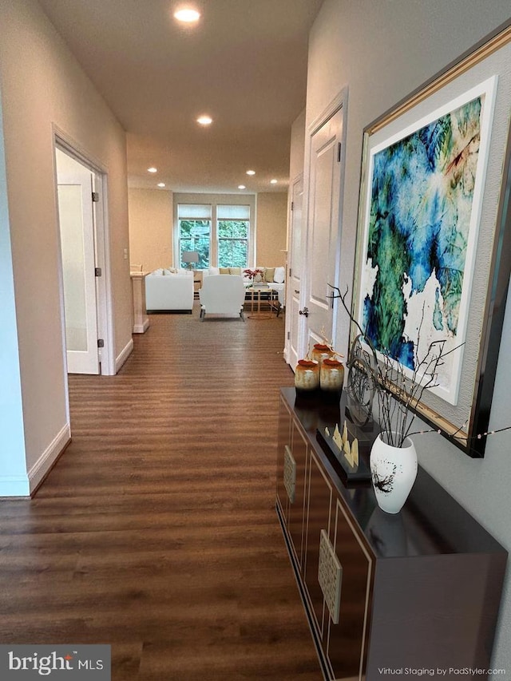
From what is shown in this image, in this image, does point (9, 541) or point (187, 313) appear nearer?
point (9, 541)

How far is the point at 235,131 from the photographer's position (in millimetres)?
5551

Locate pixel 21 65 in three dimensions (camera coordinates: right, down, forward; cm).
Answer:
(-126, -148, 244)

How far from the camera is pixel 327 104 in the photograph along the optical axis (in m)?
2.68

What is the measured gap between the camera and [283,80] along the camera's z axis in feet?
12.7

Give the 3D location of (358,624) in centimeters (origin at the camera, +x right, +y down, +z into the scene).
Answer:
(25, 70, 111)

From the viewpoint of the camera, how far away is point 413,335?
4.82 feet

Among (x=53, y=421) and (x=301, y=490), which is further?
(x=53, y=421)

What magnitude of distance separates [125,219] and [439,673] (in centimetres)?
569

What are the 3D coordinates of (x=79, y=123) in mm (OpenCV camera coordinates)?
(-1417, -1747, 3643)

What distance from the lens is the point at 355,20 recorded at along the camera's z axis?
2176 millimetres

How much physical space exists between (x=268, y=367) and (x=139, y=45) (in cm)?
335

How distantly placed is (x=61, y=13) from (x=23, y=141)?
1036mm

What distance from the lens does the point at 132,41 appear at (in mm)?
3238

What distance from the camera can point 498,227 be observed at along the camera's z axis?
3.45 ft

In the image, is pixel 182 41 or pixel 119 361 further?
pixel 119 361

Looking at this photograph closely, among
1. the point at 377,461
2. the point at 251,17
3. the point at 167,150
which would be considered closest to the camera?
the point at 377,461

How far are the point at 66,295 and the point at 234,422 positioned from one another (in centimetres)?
240

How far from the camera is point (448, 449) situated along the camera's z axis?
1300 mm

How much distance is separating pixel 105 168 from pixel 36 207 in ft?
7.02

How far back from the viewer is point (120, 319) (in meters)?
5.45

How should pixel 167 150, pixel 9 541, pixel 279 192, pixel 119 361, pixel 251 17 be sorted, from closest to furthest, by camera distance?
pixel 9 541
pixel 251 17
pixel 119 361
pixel 167 150
pixel 279 192

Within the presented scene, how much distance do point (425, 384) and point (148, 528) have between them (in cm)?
157
